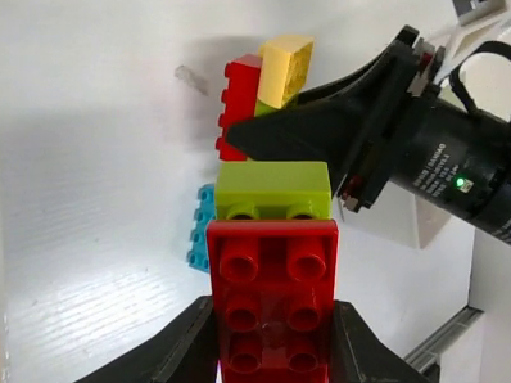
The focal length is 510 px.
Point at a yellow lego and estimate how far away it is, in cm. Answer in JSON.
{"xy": [288, 54], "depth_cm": 28.2}
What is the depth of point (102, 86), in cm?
30.5
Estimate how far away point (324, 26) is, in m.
0.445
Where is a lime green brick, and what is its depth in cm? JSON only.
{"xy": [253, 189], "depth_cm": 13.4}
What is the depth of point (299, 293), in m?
0.133
